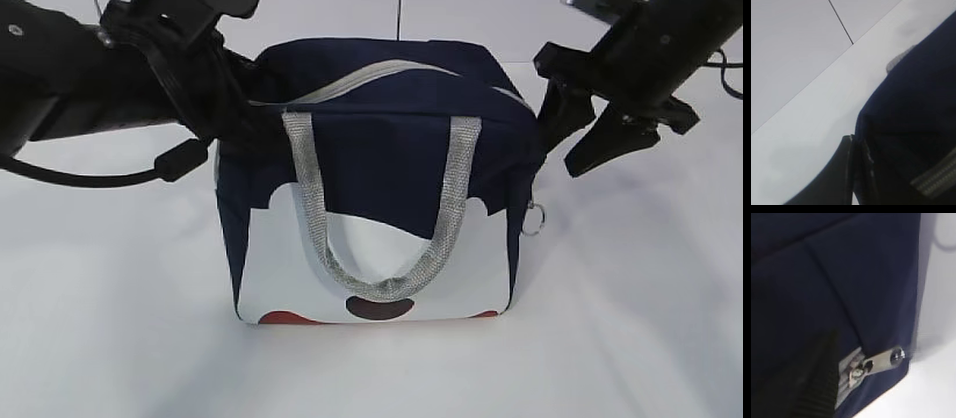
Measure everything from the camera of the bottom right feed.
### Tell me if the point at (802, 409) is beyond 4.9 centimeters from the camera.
Yes

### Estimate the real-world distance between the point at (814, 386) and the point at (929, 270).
About 15.1 centimeters

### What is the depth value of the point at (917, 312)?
About 24.4 centimeters

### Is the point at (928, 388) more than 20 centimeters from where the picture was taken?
Yes

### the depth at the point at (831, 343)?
About 11.2 centimeters

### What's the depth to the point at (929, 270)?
About 22.9 centimeters

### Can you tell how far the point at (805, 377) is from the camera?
About 9.2 centimeters

